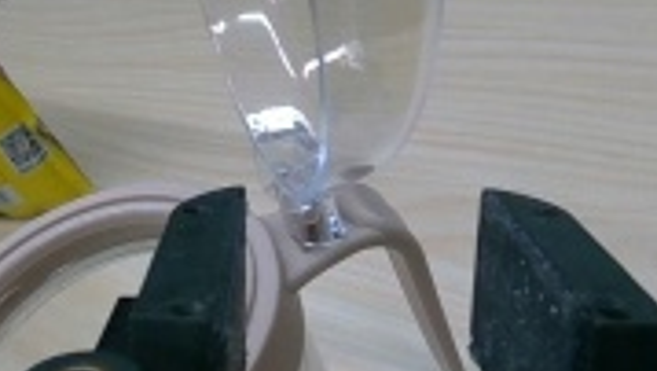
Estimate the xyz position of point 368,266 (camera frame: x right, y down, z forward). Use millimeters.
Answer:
(13, 28, 271)

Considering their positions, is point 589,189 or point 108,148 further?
point 108,148

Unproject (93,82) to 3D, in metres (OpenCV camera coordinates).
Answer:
(-0.127, -0.055, 0.423)

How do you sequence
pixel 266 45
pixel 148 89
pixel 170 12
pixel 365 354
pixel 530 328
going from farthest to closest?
pixel 170 12 > pixel 148 89 > pixel 365 354 > pixel 266 45 > pixel 530 328

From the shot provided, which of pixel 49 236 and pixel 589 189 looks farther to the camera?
pixel 589 189

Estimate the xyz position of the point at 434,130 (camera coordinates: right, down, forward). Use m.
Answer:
(0.042, -0.022, 0.319)

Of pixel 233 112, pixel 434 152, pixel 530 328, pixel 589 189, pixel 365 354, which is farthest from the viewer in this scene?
pixel 233 112

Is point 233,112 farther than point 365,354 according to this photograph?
Yes

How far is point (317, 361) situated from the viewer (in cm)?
24.6

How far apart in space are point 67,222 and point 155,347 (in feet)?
0.36

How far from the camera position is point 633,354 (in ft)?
0.25

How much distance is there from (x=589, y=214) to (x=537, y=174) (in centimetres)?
2.7

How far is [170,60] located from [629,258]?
26.1 centimetres

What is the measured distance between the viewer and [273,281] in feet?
0.46

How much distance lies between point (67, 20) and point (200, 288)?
45.4cm

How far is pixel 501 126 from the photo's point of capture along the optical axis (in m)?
0.31

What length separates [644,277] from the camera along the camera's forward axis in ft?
0.79

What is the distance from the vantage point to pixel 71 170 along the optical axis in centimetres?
33.0

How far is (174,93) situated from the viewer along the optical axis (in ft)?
1.29

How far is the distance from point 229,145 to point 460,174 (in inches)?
4.19

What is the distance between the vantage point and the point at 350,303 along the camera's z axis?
26.1 centimetres

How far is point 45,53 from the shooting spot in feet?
1.52

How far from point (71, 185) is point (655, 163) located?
8.90 inches
